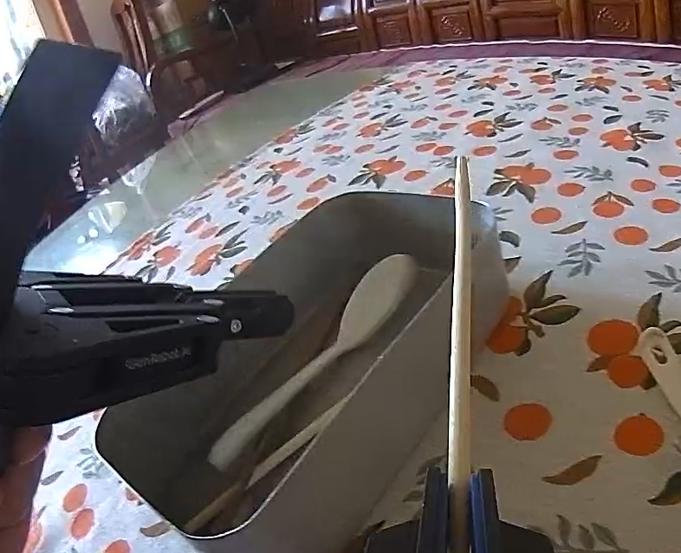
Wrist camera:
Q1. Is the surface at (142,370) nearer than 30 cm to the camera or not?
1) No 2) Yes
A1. 2)

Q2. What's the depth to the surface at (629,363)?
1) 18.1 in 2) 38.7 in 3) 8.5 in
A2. 3)

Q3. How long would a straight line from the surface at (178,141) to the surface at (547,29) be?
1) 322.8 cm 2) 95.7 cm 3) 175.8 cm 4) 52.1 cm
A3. 2)

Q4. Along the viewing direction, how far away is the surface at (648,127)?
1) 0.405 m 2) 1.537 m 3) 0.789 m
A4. 1)

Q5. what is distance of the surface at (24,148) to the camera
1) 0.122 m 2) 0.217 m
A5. 1)

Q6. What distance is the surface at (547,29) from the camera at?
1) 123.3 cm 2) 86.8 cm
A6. 1)

